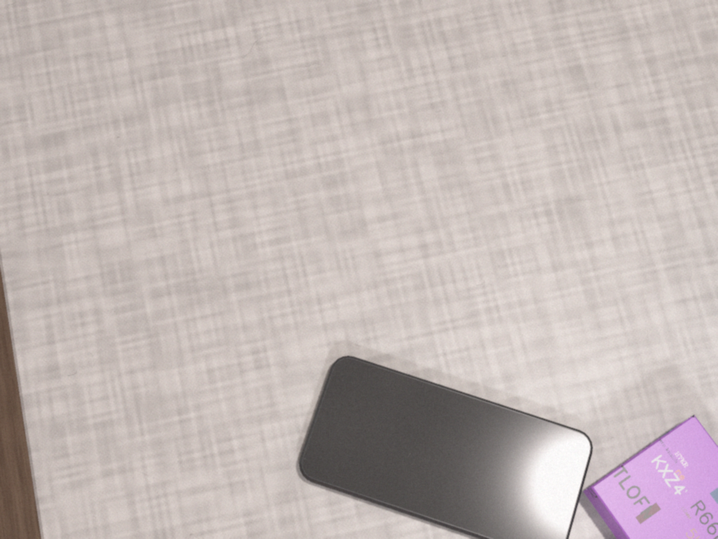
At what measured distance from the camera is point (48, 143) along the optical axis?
0.703 metres

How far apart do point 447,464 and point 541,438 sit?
53 mm

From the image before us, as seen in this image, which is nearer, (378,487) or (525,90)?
(378,487)

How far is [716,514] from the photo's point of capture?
61.7cm

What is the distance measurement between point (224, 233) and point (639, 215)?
0.240 m

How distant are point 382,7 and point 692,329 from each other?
0.265 metres

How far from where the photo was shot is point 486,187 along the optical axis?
0.694 m

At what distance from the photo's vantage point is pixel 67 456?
0.653 m

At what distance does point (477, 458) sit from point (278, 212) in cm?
18.1

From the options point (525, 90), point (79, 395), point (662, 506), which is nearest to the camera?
point (662, 506)

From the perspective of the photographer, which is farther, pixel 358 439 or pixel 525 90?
pixel 525 90

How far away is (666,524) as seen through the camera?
616 millimetres

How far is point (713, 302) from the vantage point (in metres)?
0.675

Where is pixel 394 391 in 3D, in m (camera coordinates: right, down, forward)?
(0.019, 0.067, 0.653)

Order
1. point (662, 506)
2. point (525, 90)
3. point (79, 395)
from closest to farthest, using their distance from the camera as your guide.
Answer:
point (662, 506), point (79, 395), point (525, 90)

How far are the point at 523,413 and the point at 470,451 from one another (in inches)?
1.41

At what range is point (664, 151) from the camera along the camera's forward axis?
700 millimetres

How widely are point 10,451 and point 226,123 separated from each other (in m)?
0.958

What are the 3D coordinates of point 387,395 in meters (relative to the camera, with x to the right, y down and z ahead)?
(0.015, 0.069, 0.653)

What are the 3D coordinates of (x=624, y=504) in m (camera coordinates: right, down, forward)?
(0.138, 0.122, 0.619)

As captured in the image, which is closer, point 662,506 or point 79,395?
point 662,506

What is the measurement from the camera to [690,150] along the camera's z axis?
0.700 metres

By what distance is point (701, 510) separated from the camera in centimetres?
61.8
